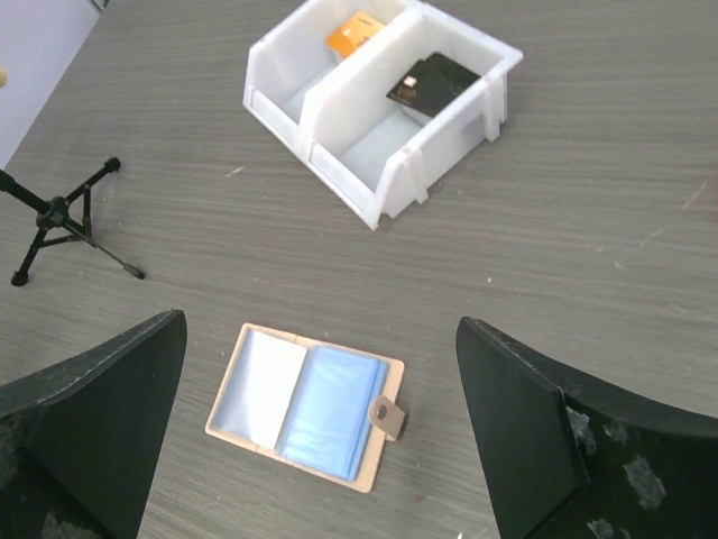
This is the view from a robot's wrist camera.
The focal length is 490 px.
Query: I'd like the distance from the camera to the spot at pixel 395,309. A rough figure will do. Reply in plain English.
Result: Close to 42 cm.
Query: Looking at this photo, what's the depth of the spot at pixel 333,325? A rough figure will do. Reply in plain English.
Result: Looks like 43 cm.
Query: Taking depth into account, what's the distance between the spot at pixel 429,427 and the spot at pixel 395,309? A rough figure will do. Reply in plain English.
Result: I get 10 cm.
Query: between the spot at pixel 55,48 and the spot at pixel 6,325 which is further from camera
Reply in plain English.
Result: The spot at pixel 55,48 sits farther back.
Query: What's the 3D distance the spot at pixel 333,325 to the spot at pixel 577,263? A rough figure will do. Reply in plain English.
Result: Roughly 21 cm in a straight line.
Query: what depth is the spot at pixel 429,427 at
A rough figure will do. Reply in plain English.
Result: It's 37 cm away.
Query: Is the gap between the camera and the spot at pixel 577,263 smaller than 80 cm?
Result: yes
